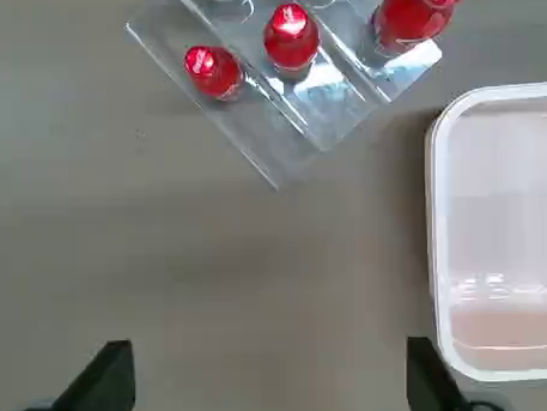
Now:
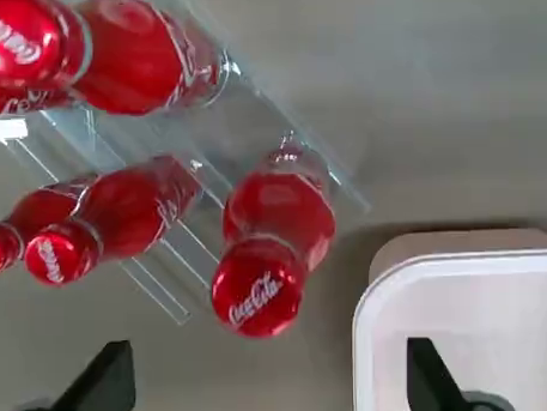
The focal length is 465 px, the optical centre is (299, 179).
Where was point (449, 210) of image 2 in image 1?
hidden
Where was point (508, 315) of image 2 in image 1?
[528, 177]
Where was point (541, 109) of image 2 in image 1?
[546, 15]
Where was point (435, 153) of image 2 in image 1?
[469, 51]
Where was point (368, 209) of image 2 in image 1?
[420, 95]
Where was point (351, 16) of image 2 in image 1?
out of view
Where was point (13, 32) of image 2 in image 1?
out of view
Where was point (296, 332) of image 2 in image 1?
[365, 199]
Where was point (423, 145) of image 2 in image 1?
[460, 44]
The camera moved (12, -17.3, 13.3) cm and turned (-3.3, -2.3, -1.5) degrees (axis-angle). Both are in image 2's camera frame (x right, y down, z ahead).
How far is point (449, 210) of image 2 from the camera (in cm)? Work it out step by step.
Same point in image 1: hidden, so can't triangulate
Depth by eye: about 46.8 cm
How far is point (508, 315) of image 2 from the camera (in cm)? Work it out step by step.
Same point in image 1: (528, 177)
Lens distortion: small
Corrected for the turn = (528, 177) rotated by (3.3, 2.3, 1.5) degrees = (552, 156)
Shift in y = 156 - 315 = -159 px
Pixels from centre = 156 - 179 = -23 px
Depth = (focal length * move down - pixels from centre * move ahead) / shift = (465 * (-17.3) - (-23) * 13.3) / (-159) = (-8044.5 - (-305.9)) / (-159) = -7738.6 / (-159) = 48.7 cm
